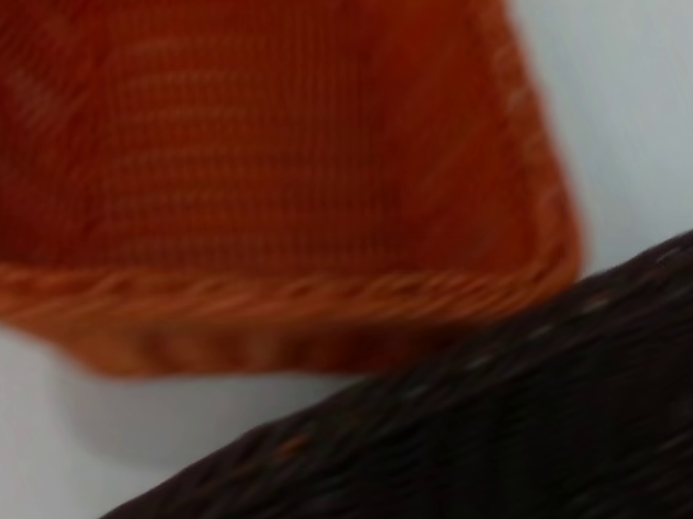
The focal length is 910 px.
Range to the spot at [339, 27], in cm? 45.0
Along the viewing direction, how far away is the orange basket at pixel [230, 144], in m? 0.398
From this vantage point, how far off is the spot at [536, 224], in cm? 27.4
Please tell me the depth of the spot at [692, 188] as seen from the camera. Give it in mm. 418
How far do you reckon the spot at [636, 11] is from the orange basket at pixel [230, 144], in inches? 9.5
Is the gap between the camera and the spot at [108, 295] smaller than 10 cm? No.
